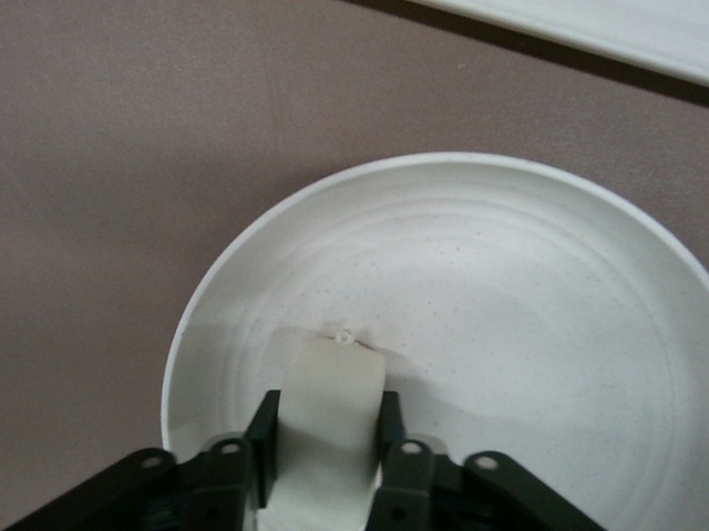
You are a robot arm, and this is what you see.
measured depth of point (x=51, y=487) (inches):
8
depth order point (x=224, y=285) vs point (x=188, y=483) - farther:
point (x=224, y=285)
larger camera distance point (x=193, y=225) or point (x=218, y=268):
point (x=193, y=225)
point (x=249, y=288) camera distance (inches):
6
Euclidean distance point (x=572, y=253) to point (x=193, y=225) (inches):
5
point (x=572, y=253) depth value (inches):
6
